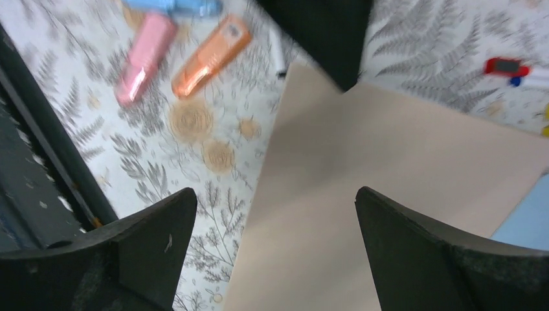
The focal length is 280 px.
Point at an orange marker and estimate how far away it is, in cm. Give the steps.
Pixel: (229, 38)
Edges: (174, 93), (244, 23)
Apparent size = √((244 - 174)² + (93 - 23)²) = 99 px
Real size ≈ 8.6 cm
Distance from the camera = focal length × real size / apparent size = 280 × 8.6 / 99 = 24.3 cm
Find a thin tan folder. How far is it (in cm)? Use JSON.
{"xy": [456, 165], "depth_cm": 24.9}
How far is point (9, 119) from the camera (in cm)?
26.0
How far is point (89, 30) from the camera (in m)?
0.25
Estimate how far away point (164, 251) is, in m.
0.11
